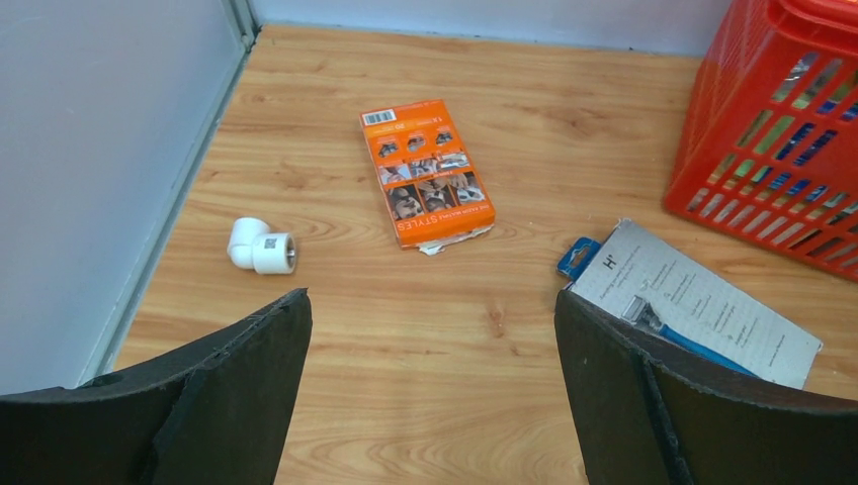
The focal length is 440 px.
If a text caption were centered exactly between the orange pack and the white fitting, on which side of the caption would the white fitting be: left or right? left
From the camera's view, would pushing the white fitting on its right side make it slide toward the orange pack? no
